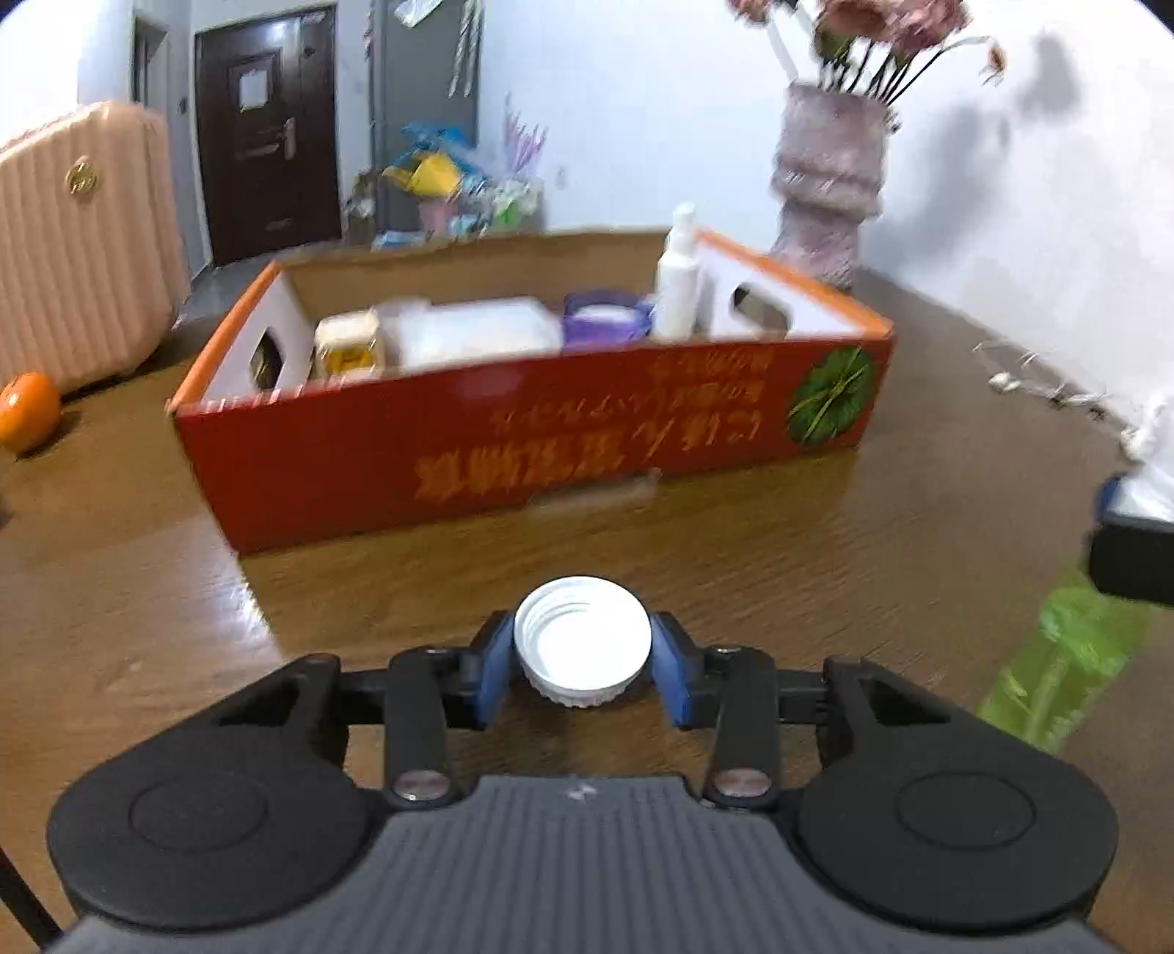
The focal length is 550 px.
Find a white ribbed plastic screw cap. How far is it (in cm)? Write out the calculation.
Pixel: (582, 640)
Edges: (582, 576), (582, 707)
Apparent size = 707 - 576 = 131 px
Actual size ≈ 3.8 cm
Depth = focal length × actual size / apparent size = 550 × 3.8 / 131 = 16.0 cm
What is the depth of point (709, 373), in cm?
21.7
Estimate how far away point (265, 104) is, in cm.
296.2
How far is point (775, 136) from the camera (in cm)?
82.3
